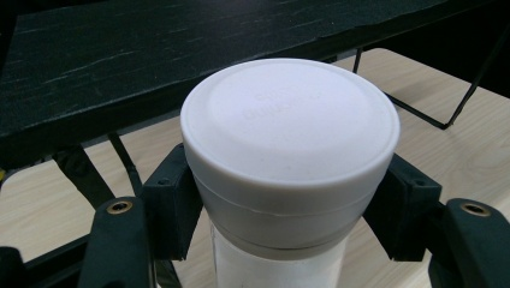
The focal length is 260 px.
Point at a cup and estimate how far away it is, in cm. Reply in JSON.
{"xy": [291, 126], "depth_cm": 6.5}
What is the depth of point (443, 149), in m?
0.372
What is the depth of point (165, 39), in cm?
16.6
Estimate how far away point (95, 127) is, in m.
0.118
